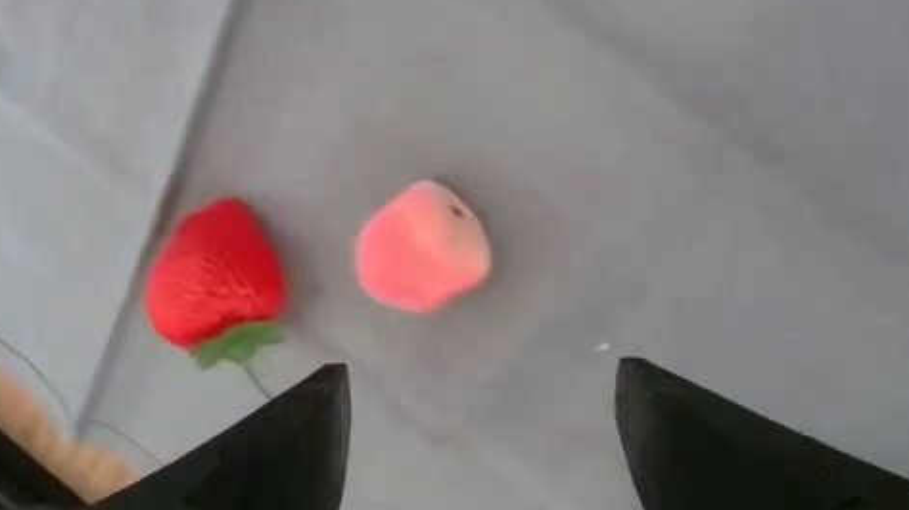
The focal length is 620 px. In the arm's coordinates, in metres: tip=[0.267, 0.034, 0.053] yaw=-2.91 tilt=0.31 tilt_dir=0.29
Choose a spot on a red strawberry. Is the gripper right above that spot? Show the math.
Red strawberry: pixel (213, 275)
Going straight down, the gripper lands at: (534, 270)
Offset right in the picture ≈ -0.085 m
Offset up in the picture ≈ -0.003 m
Picture right, in the arm's axes = (cos(yaw), sin(yaw)) = (cos(-2.91), sin(-2.91)) = (-0.973, -0.230)
Picture up, in the arm's axes = (-sin(yaw), cos(yaw)) = (0.230, -0.973)
Move = offset right × picture right + offset up × picture up = -0.085 × (-0.973, -0.230) + (-0.003) × (0.230, -0.973) = (0.082, 0.022) m
Target = tip + move = (0.267, 0.034) + (0.082, 0.022) = (0.349, 0.056) m
Length of the move = √(0.082² + 0.022²) = 0.085 m
Lined up (within 0.02 m)? 0.085 ≥ 0.02, so no
